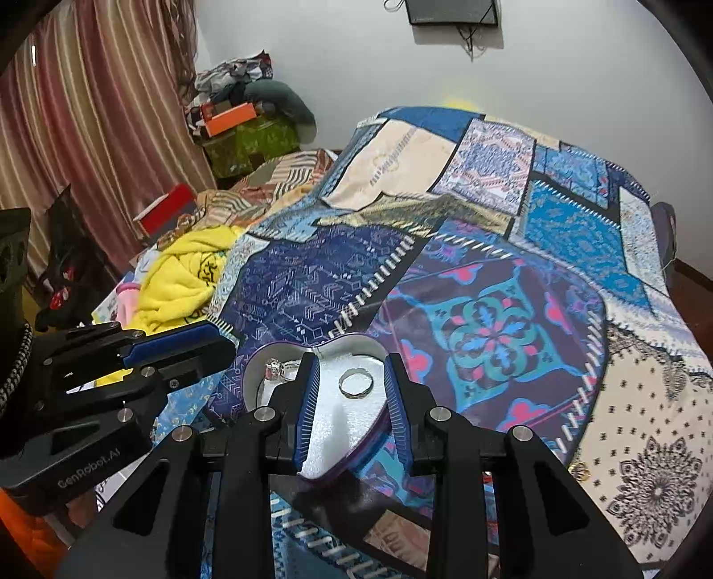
Give me the signed offset of the jewelry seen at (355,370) from the camera along each of the axes x right, y down, z forward, in mm.

5, 50, 176

